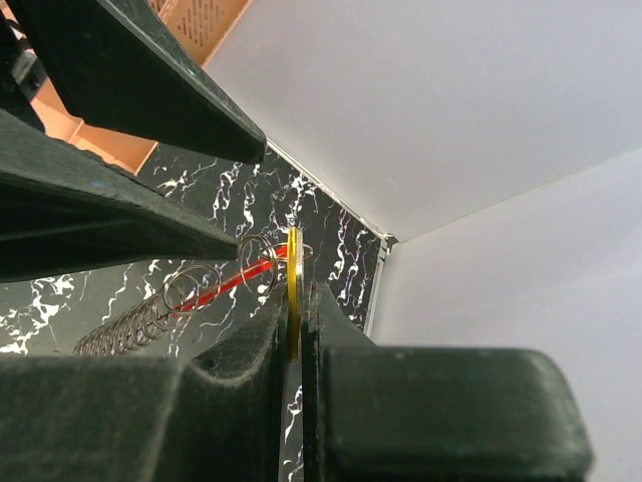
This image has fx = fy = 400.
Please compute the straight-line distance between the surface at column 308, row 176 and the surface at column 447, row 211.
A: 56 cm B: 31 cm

B

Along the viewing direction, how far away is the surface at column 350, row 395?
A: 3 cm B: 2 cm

A

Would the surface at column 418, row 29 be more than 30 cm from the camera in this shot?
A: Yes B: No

A

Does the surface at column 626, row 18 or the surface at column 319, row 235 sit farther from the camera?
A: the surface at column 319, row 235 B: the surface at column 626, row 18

A

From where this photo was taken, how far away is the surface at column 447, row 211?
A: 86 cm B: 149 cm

A

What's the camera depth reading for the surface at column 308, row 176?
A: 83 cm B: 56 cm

A

